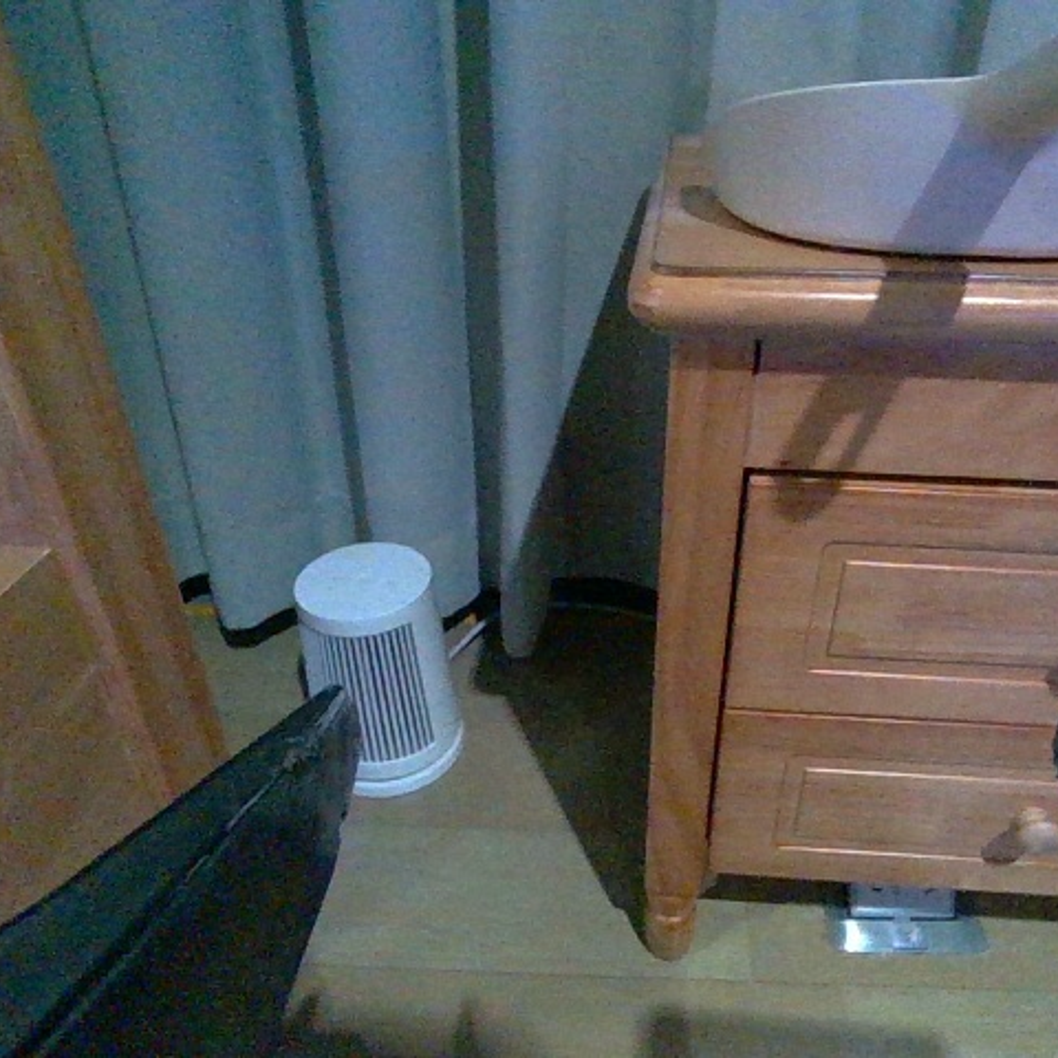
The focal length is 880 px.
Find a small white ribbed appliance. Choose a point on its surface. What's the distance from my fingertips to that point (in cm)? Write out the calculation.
Where the fingertips would meet: pixel (704, 726), depth ≈ 10.2 cm
Small white ribbed appliance: pixel (380, 664), depth ≈ 70.7 cm
Forward = object depth - fingertip depth = 70.7 - 10.2 = 60.5 cm
Right of the fingertips ≈ -20.7 cm
Down from the fingertips ≈ 7.8 cm
Distance = √(forward² + right² + down²) = √(60.5² + (-20.7)² + 7.8²) = 64.4 cm
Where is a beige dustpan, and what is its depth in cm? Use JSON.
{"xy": [959, 162], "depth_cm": 34.9}
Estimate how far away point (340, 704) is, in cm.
9.9
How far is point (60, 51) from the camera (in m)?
0.640
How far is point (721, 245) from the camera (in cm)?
39.9
